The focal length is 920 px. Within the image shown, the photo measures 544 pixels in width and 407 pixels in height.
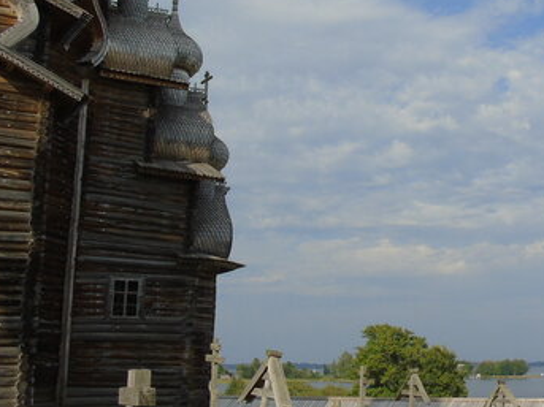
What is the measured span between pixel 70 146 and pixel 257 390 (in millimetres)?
10650

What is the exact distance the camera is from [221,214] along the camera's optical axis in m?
29.5

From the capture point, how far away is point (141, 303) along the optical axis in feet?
88.8

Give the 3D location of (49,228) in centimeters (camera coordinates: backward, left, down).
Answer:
(-2447, 551, 61)

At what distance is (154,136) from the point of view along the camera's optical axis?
28.8m

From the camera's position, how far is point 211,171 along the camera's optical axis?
2844cm

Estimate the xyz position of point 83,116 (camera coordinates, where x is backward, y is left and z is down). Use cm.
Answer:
(-2664, 516, -245)

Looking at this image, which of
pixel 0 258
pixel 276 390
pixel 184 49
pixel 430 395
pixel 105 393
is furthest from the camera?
pixel 430 395

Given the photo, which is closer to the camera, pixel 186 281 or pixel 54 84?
pixel 54 84

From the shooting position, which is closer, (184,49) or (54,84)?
(54,84)

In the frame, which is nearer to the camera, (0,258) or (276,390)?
(276,390)

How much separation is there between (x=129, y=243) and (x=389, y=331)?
24.6 metres

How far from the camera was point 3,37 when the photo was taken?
22.0 meters

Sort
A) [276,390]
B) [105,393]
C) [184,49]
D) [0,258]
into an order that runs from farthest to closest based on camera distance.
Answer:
[184,49] > [105,393] > [0,258] > [276,390]

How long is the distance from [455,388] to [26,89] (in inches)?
1384

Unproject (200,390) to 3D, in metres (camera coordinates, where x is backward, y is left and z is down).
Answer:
(-28.19, 2.03, 5.50)

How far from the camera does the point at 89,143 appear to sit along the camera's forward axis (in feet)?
89.1

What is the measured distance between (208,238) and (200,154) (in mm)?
2607

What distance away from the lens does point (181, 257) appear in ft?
90.7

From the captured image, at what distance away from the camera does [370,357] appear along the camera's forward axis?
48968mm

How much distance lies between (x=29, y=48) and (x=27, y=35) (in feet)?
5.36

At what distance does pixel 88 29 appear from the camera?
88.6ft

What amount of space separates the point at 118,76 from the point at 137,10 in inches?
164
